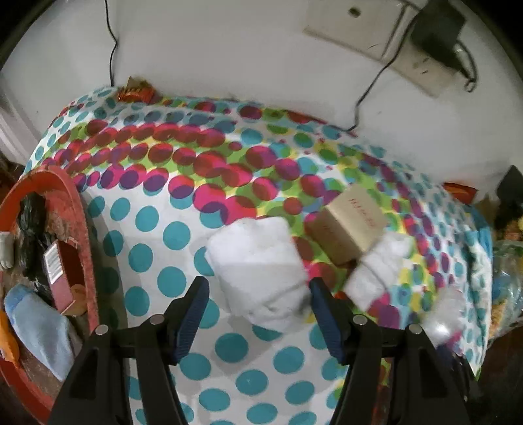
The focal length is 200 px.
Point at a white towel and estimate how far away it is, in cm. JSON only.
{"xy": [255, 260], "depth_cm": 10.9}
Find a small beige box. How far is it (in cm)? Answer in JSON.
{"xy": [347, 226], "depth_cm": 13.0}
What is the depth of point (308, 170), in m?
0.197
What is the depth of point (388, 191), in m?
0.204
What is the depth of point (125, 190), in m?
0.167
